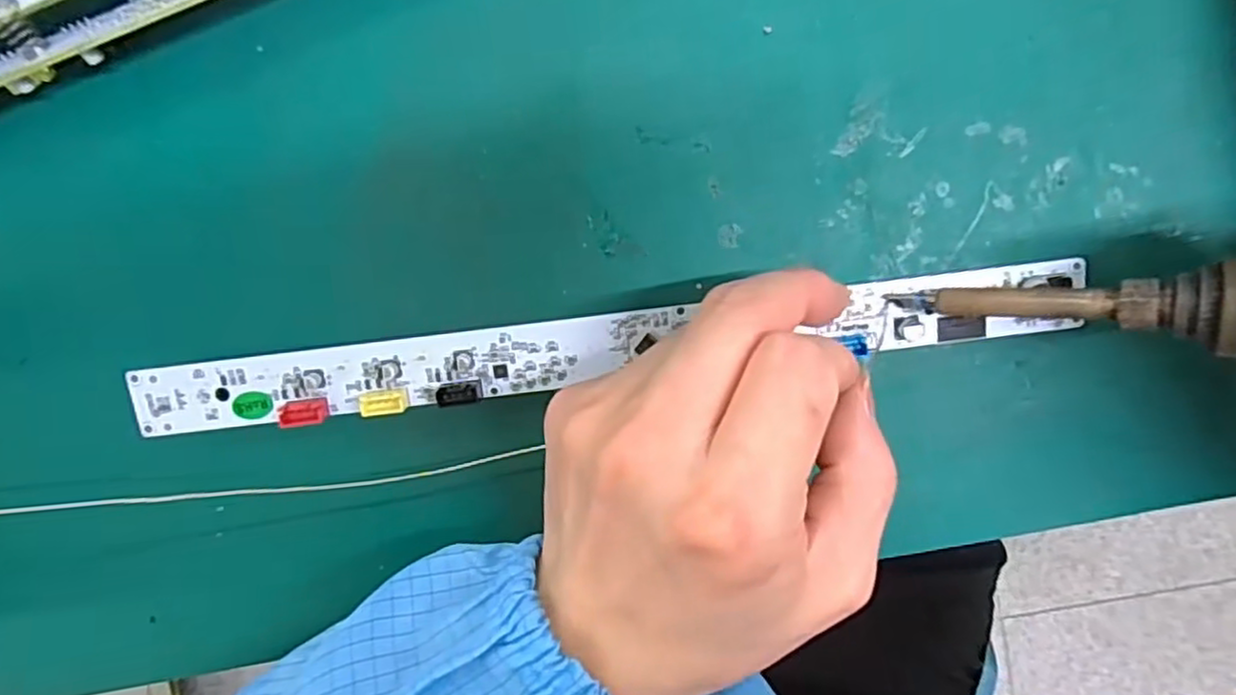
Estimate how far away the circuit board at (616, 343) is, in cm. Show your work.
Opposite edges: (128, 399), (1084, 287)
Actual span ~ 29.5 cm
Apparent span = sqrt((1084 - 128)**2 + (399 - 287)**2) = 963 px
Focal length ~ 700 px
Depth = focal length * actual span / apparent span = 700 * 29.5 / 963 = 21.4 cm
